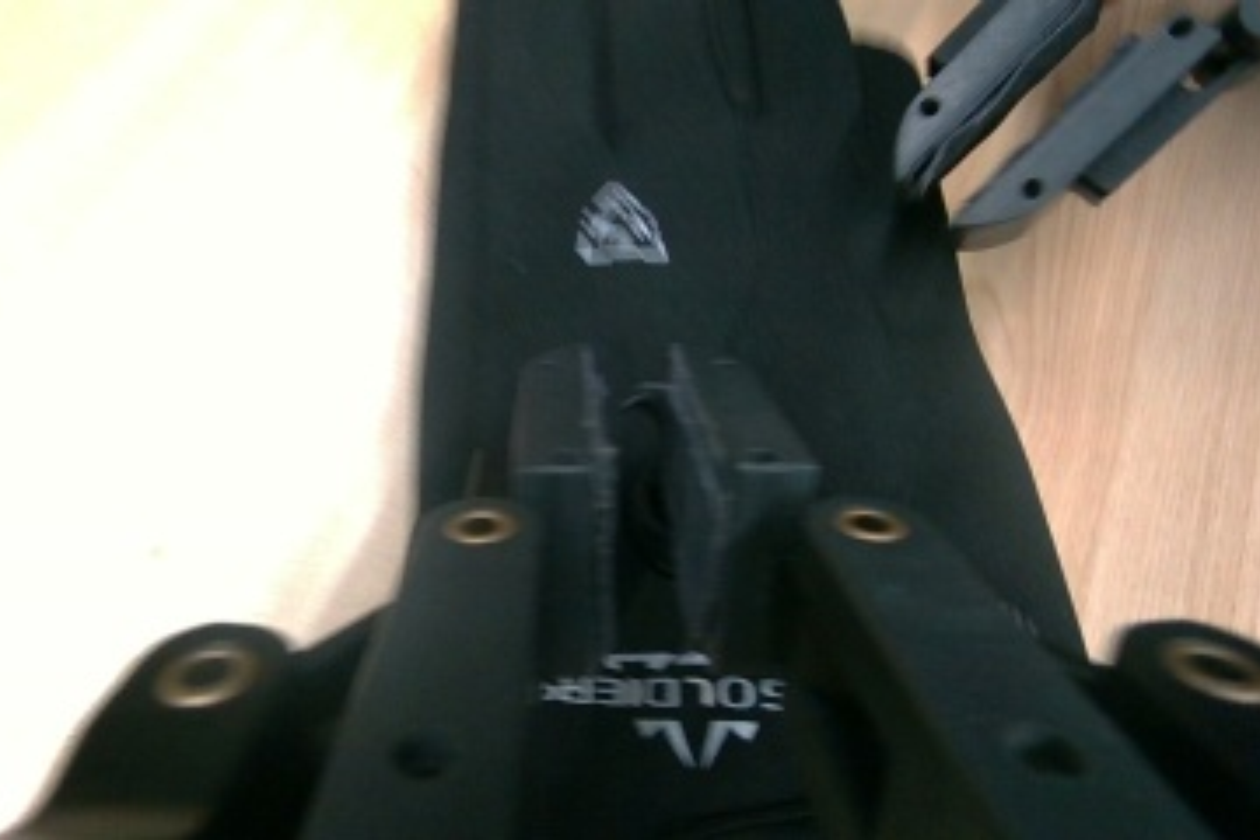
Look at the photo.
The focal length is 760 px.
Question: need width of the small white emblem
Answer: Around 0.7 inches.

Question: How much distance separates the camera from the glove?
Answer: Around 6.4 inches.

